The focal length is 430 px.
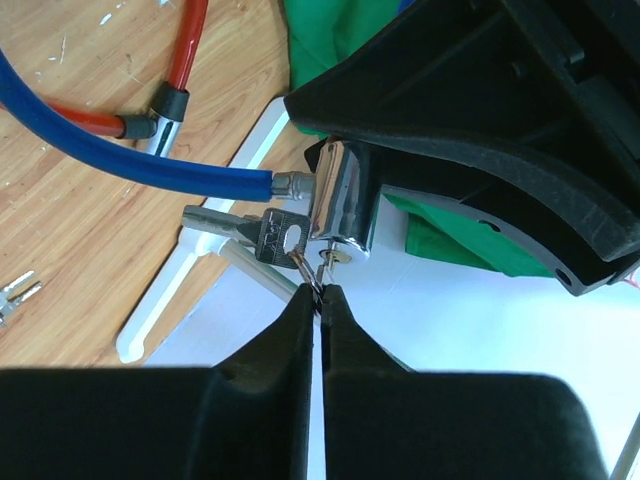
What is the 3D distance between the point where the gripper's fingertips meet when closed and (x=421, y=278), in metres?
0.585

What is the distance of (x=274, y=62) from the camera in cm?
43.4

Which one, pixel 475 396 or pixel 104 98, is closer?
pixel 475 396

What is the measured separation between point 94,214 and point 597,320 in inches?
28.73

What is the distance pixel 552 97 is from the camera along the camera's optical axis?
0.382 ft

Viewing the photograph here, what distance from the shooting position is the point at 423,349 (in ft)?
2.206

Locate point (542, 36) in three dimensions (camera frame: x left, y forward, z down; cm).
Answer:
(-6.2, 11.6, -5.7)

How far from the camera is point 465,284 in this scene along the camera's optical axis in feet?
2.309

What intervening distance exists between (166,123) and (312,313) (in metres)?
0.256

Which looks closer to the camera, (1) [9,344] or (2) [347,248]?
(2) [347,248]

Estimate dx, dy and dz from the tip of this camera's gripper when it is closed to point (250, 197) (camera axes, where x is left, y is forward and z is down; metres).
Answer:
(0.026, 0.010, -0.034)

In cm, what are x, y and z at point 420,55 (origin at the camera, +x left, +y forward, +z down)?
(-3.4, 14.4, -6.3)

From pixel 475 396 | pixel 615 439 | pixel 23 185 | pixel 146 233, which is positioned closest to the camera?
pixel 475 396

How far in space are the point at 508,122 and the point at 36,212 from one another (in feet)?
1.003

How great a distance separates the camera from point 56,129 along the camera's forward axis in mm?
160

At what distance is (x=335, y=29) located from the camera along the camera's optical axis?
0.386m

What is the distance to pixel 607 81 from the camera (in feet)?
0.378

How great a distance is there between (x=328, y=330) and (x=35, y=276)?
32.7 cm

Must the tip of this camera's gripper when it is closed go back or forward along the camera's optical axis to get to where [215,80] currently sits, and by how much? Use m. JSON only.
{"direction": "forward", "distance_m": 0.224}

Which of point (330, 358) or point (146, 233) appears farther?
point (146, 233)

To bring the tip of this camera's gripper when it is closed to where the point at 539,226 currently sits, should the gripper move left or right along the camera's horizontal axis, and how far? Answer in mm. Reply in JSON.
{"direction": "right", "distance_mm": 76}

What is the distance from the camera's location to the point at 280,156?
60.0cm

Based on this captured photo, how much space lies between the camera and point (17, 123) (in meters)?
0.248

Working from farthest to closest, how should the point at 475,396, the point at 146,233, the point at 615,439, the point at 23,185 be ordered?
the point at 615,439 → the point at 146,233 → the point at 23,185 → the point at 475,396

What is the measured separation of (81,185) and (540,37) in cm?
31.2

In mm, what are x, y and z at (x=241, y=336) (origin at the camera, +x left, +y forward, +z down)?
(122, 681, 151)

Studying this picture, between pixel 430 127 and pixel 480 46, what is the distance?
1.18 inches
